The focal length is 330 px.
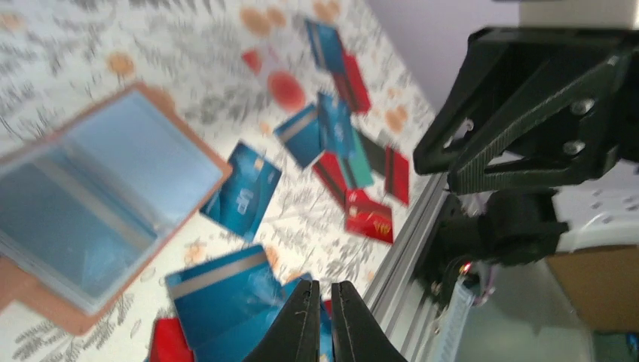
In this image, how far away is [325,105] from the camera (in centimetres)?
41.4

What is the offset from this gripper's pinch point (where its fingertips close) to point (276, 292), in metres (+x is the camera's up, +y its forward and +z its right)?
(-0.063, 0.188, -0.040)

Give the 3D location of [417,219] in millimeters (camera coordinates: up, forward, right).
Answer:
(-56, 467, 138)

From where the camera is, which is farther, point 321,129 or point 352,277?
point 321,129

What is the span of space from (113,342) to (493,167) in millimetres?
241

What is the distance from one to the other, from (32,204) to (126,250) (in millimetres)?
56

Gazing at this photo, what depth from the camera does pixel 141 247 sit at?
0.219 m

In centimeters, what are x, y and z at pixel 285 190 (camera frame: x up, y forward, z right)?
(-1.1, 33.1, -3.5)

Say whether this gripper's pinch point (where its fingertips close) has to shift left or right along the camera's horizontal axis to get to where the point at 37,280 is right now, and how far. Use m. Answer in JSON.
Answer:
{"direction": "left", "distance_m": 0.158}

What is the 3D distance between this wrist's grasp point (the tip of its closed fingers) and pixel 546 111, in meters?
0.116

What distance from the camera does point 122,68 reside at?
262 mm

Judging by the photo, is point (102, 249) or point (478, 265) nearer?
point (102, 249)

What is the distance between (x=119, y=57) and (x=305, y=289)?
0.894 ft

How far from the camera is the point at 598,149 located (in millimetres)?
152

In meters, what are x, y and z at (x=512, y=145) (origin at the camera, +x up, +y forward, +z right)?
(0.019, 0.180, 0.107)

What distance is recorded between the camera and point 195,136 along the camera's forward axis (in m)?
0.279

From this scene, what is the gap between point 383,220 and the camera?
0.414 m

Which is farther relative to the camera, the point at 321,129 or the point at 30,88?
the point at 321,129

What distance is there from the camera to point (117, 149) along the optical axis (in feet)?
0.755

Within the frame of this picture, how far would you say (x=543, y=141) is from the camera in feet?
0.522

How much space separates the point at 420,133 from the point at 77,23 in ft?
1.570

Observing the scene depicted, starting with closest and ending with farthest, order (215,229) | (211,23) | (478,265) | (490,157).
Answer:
(490,157) < (215,229) < (211,23) < (478,265)

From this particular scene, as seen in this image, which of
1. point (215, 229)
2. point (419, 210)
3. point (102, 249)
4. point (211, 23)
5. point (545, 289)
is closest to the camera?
point (102, 249)

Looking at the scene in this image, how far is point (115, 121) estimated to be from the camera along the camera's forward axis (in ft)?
0.777

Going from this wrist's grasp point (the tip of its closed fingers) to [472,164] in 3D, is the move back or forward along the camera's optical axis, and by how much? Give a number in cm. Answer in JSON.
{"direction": "forward", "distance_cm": 4.1}

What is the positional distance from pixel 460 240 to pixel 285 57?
329 mm

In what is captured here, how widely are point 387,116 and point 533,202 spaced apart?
230mm
